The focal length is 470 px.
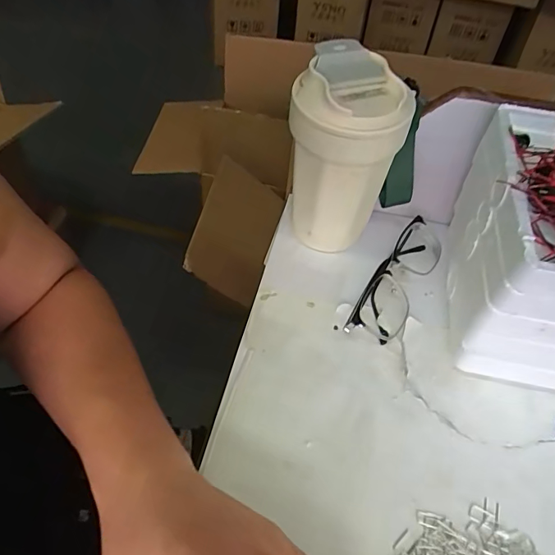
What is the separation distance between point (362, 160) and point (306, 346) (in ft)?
0.479

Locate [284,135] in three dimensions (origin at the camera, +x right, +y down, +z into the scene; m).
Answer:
(0.011, -0.233, 0.779)

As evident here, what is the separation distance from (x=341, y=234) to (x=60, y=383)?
10.05 inches

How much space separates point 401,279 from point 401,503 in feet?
0.603

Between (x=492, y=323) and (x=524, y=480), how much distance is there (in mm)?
107

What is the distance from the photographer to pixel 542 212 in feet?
0.991

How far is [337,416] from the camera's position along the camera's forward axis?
0.336 meters

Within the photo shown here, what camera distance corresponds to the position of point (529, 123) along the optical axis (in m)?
0.358

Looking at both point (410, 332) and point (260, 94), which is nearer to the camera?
point (410, 332)

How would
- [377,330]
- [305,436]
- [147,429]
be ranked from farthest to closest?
[377,330]
[305,436]
[147,429]

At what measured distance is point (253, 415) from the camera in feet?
1.077

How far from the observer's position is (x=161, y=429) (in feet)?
0.933

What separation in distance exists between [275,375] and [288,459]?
0.061 metres

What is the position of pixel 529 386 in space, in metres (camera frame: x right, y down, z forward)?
(0.189, 0.081, 0.354)

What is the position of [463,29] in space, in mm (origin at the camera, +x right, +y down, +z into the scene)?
(953, -1273, 2432)

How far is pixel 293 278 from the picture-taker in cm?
41.1

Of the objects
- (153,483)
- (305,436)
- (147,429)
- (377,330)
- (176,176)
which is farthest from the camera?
(176,176)

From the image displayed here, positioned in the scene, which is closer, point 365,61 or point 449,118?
point 365,61

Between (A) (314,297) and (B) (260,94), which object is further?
(B) (260,94)

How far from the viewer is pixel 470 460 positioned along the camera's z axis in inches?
12.67

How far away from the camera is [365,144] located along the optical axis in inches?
12.96

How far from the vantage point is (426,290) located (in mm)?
412

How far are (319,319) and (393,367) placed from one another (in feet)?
0.227
